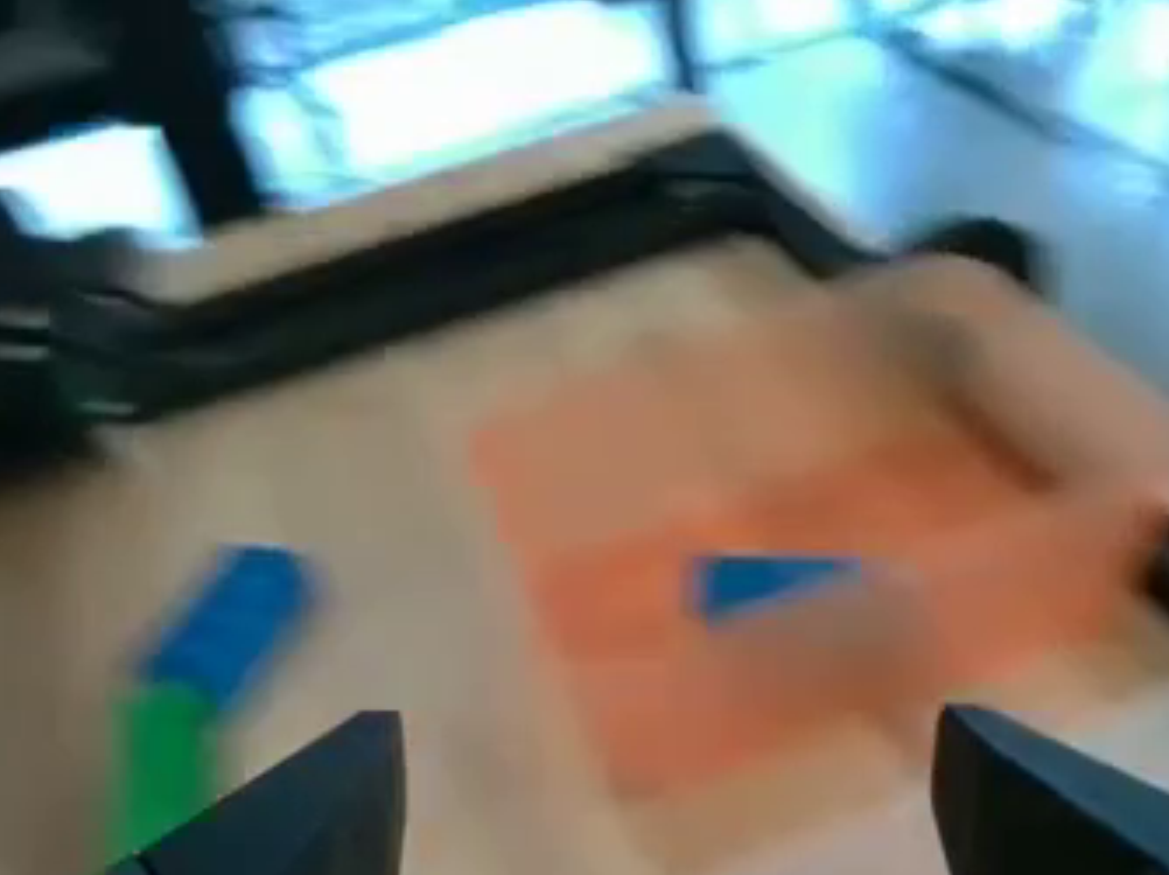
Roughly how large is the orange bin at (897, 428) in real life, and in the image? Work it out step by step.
True span: about 19.9 cm
Edges: (532, 612), (1153, 393)
Span in pixels = sqrt((1153 - 532)^2 + (612 - 393)^2) = 658 px
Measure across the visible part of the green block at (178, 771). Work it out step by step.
True span: about 2.6 cm
Edges: (120, 771), (215, 771)
Span in pixels = 215 - 120 = 95 px
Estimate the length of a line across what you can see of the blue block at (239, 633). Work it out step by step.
True span: about 3.4 cm
Edges: (193, 597), (270, 658)
Span in pixels = sqrt((270 - 193)^2 + (658 - 597)^2) = 98 px
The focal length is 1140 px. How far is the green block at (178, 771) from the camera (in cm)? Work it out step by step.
Depth = focal length * true span / span in pixels = 1140 * 2.6 / 95 = 31.2 cm
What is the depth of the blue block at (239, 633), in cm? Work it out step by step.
Depth = focal length * true span / span in pixels = 1140 * 3.4 / 98 = 39.6 cm
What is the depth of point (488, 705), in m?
0.361
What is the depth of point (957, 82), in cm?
267.3
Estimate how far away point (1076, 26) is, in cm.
282.4
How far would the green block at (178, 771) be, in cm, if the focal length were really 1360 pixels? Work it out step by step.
Depth = focal length * true span / span in pixels = 1360 * 2.6 / 95 = 37.2 cm
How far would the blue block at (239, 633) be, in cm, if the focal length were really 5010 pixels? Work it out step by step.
Depth = focal length * true span / span in pixels = 5010 * 3.4 / 98 = 173.8 cm
